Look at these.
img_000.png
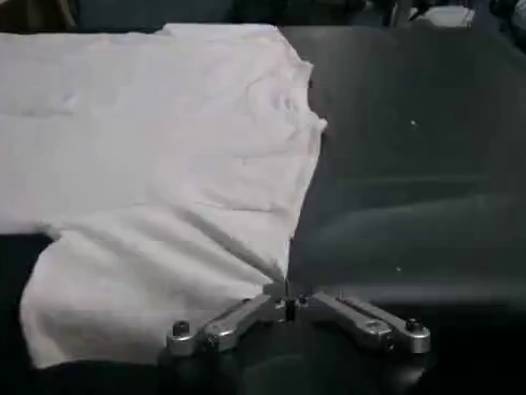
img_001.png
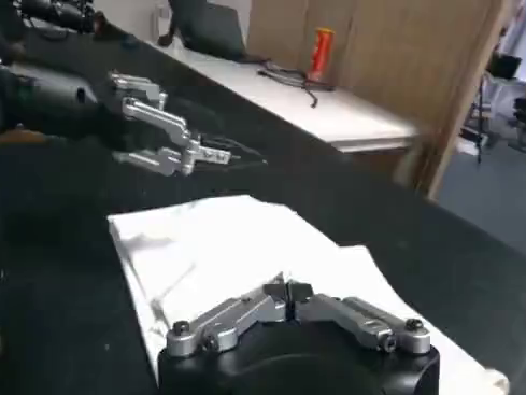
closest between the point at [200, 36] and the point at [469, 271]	The point at [469, 271].
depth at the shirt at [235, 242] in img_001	39.5 cm.
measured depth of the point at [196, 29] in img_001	159.7 cm.
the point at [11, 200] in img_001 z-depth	39.6 cm.
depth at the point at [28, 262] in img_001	31.7 cm.
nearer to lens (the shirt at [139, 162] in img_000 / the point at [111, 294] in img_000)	The point at [111, 294] in img_000.
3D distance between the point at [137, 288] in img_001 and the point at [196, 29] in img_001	155.0 cm.
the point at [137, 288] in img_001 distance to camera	30.8 cm.
